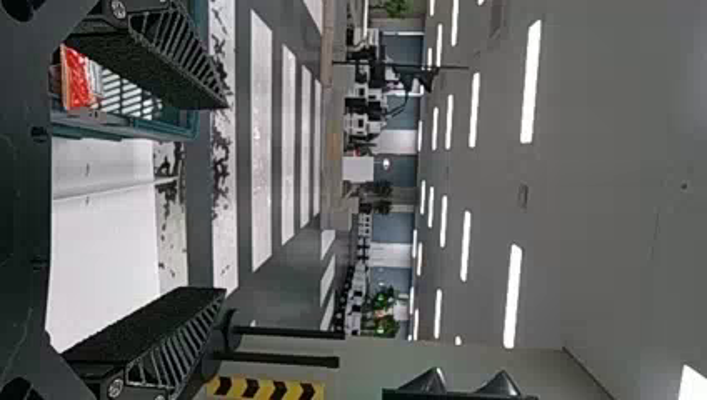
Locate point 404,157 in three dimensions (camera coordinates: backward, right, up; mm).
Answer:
(-12903, 1801, 1456)

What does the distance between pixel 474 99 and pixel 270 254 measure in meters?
4.440

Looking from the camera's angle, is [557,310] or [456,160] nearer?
[557,310]

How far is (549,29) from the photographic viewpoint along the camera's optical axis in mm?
3503

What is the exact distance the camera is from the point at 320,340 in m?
3.100

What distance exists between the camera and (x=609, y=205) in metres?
2.473

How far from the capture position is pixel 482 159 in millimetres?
5660

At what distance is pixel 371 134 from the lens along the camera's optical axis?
10.120m

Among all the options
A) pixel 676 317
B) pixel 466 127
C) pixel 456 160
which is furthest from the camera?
pixel 456 160

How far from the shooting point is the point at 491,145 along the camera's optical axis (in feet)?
17.181

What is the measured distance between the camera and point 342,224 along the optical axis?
6.886 metres

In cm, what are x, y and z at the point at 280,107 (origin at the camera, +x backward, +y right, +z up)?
(-387.9, -78.0, 97.6)

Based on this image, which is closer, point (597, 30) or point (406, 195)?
point (597, 30)

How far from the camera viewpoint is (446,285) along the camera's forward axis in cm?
796.6

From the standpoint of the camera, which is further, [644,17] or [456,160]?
[456,160]

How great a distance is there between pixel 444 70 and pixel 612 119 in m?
7.303

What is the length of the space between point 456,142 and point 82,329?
25.484ft

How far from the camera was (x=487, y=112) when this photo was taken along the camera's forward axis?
5490mm

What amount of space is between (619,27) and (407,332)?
37.778 ft

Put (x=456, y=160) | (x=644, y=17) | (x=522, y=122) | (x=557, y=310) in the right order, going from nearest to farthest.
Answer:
(x=644, y=17)
(x=557, y=310)
(x=522, y=122)
(x=456, y=160)

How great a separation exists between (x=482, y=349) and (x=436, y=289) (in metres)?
6.292

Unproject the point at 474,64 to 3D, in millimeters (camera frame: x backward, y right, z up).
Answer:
(-6309, 2112, 2355)

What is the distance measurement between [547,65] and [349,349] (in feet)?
10.658
